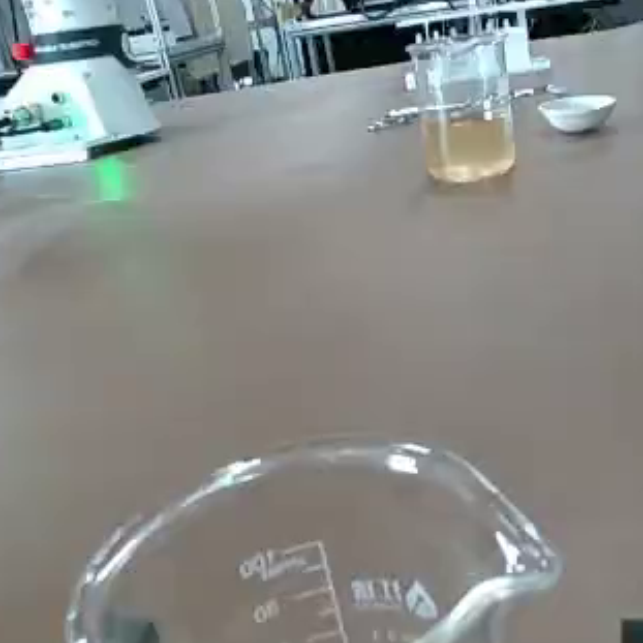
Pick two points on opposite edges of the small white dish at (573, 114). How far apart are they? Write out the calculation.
Physical size ≈ 5.6 cm
Edges: (544, 114), (608, 114)
Size in the image = 608 - 544 = 64 px
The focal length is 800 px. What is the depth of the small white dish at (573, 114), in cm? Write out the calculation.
Depth = focal length × physical size / size in the image = 800 × 5.6 / 64 = 70.0 cm
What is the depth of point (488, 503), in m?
0.119
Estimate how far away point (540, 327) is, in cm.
34.7
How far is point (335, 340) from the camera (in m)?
0.364
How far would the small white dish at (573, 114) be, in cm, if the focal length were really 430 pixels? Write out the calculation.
Depth = focal length × physical size / size in the image = 430 × 5.6 / 64 = 37.6 cm
